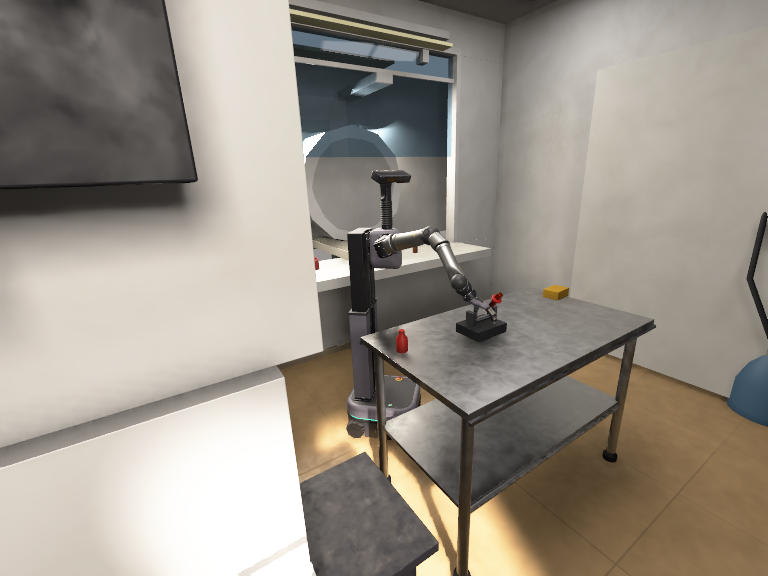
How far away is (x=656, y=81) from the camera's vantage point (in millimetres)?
2391

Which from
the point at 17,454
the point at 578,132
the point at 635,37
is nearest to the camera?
the point at 17,454

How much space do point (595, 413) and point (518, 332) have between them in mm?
638

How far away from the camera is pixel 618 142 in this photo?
2.650 m

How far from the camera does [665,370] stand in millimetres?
2674

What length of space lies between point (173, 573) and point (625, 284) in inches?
127.86

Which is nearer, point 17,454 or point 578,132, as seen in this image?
point 17,454

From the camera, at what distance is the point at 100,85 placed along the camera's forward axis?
0.188 meters

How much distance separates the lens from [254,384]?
15.05 inches

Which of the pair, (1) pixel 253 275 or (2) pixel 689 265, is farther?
(2) pixel 689 265

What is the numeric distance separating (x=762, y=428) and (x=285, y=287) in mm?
3136

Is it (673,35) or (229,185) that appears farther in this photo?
(673,35)

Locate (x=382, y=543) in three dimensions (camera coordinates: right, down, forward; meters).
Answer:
(-0.004, 0.681, 0.939)

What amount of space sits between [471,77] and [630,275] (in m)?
2.365

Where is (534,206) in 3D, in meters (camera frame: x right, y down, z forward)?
(1.567, -0.849, 3.670)

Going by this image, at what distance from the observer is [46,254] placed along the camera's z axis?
288 mm

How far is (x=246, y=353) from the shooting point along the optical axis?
0.396 metres

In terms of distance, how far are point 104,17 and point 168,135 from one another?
2.32 inches

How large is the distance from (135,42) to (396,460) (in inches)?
85.67

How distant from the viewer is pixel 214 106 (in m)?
0.326

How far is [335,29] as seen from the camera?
249.4 cm

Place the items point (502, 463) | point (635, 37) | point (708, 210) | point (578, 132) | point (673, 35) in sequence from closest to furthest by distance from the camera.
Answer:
point (502, 463), point (708, 210), point (673, 35), point (635, 37), point (578, 132)

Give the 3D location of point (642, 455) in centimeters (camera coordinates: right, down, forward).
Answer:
(146.9, 95.2, 200.3)
